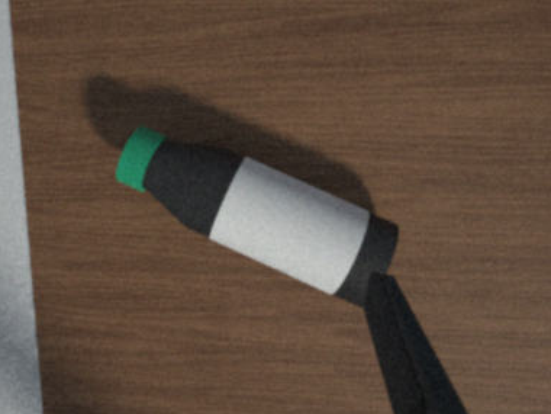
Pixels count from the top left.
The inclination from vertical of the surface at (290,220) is 70 degrees.
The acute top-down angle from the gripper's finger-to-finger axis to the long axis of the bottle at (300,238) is 26 degrees.
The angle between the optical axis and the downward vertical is 13 degrees.
